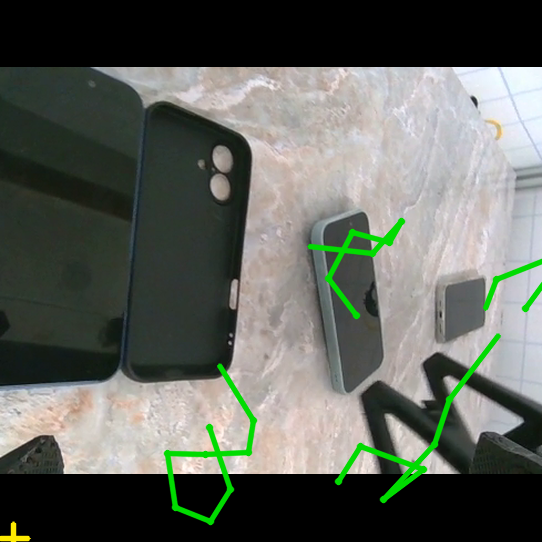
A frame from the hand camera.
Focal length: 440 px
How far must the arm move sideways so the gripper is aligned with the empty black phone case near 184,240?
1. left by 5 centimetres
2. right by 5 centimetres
1
